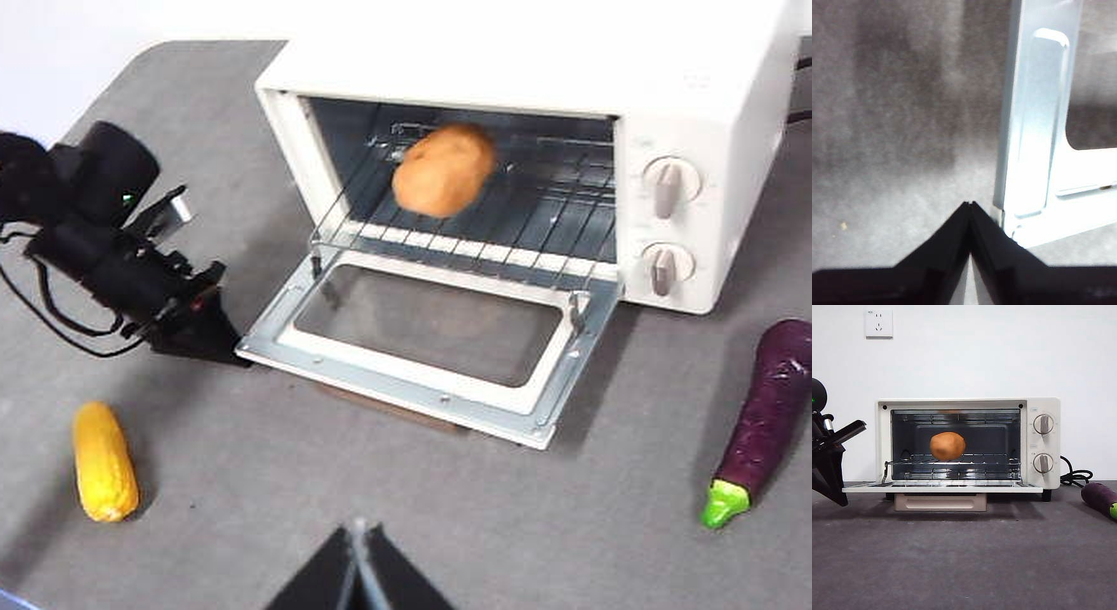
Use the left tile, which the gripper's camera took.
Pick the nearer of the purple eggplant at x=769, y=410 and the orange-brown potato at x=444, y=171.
the purple eggplant
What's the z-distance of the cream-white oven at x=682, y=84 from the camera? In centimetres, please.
45.6 centimetres
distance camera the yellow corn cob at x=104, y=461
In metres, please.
0.643 metres
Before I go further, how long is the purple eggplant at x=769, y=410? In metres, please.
0.150 metres
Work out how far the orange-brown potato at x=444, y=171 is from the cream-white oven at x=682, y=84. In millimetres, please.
188 millimetres
